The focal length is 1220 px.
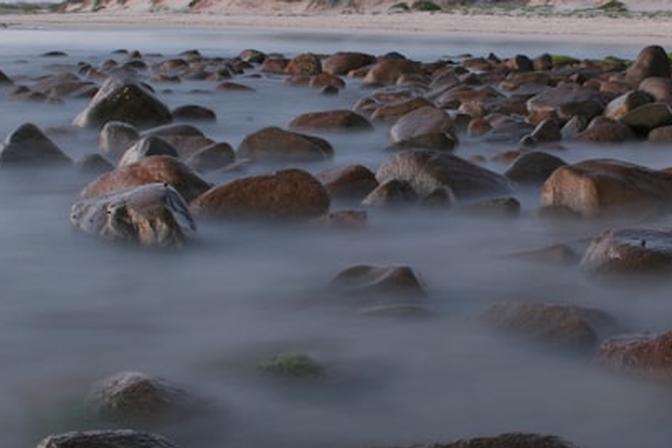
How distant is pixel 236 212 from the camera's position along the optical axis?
17.1 feet

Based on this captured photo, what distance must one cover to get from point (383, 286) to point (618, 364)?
109 cm

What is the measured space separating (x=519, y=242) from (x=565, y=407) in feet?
6.59

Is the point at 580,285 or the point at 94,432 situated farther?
the point at 580,285

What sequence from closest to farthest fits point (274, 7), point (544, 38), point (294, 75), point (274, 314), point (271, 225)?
1. point (274, 314)
2. point (271, 225)
3. point (294, 75)
4. point (544, 38)
5. point (274, 7)

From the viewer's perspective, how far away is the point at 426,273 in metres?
4.21

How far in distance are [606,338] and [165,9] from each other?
4822 centimetres

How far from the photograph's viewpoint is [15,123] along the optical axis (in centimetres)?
1016

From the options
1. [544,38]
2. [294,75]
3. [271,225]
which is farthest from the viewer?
[544,38]

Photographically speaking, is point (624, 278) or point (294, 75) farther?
point (294, 75)

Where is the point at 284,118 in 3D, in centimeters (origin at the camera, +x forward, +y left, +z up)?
(1051, 42, 90)

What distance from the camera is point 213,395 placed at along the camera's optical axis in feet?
9.78

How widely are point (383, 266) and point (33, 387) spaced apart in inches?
52.2

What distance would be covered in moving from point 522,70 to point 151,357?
37.4ft

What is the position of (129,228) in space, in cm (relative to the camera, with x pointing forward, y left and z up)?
(489, 79, -2)

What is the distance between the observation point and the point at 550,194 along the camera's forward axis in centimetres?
542

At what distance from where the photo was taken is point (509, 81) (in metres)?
12.8

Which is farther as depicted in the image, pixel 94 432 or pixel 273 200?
pixel 273 200

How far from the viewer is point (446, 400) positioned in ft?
9.50

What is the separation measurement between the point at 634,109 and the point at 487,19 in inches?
856

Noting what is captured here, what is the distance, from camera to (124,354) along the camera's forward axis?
340 centimetres

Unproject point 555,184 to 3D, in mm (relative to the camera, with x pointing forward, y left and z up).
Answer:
(5414, -988, 178)

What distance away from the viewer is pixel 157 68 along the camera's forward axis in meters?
17.2
